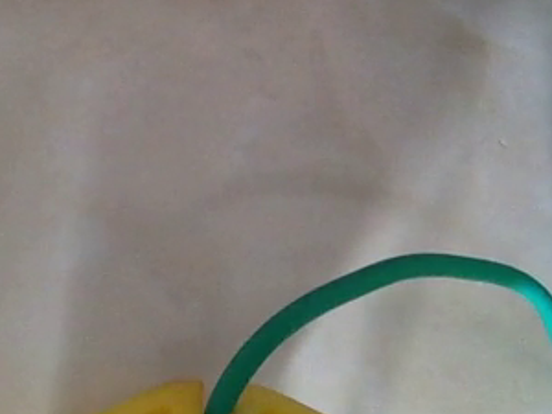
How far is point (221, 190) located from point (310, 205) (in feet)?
0.046

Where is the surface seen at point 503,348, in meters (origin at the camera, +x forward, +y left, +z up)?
(0.123, -0.036, -0.023)

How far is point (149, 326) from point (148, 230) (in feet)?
0.041

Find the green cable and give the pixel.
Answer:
(420,262)

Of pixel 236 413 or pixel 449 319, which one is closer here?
pixel 236 413

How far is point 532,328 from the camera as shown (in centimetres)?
12.6

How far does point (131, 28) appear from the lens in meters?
0.095

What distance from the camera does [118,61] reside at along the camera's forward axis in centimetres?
9.4

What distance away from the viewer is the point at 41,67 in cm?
8.9

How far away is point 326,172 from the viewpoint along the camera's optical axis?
10.8 centimetres

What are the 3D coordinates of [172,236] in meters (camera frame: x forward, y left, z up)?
(0.097, 0.014, -0.004)

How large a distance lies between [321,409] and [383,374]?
0.038 ft

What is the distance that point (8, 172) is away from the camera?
0.087 meters

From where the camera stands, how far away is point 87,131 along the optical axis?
0.302 feet

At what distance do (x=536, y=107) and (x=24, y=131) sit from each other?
0.086 meters

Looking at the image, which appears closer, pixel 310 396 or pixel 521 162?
pixel 310 396

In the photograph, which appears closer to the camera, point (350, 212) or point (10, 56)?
point (10, 56)

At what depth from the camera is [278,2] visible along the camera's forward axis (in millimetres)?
106
